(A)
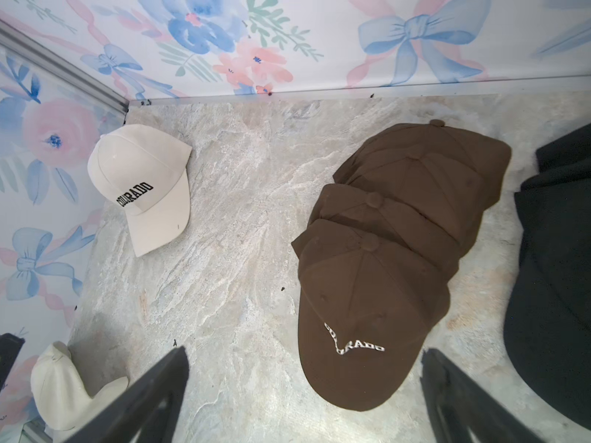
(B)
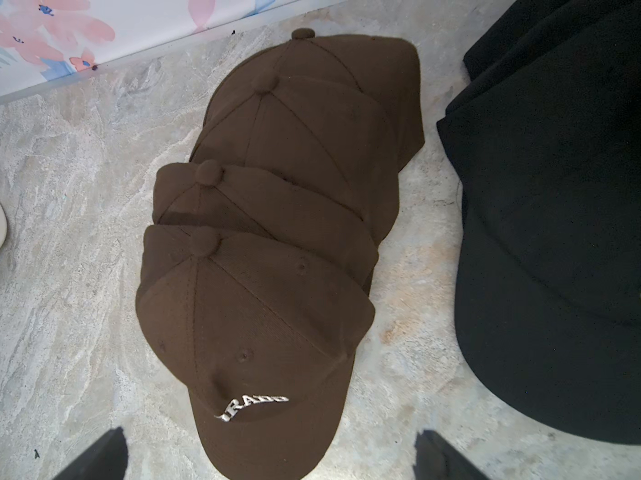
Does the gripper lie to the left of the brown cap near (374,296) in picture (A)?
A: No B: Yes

B

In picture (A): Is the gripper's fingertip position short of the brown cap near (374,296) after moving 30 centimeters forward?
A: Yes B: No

B

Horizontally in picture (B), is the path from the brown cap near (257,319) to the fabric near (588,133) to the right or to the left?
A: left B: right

B

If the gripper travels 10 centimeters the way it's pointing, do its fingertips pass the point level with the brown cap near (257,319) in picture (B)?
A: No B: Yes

B

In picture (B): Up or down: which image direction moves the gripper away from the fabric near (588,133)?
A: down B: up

A

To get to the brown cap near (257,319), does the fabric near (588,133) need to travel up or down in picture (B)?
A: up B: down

B

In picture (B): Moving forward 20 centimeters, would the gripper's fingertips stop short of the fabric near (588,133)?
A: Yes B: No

B

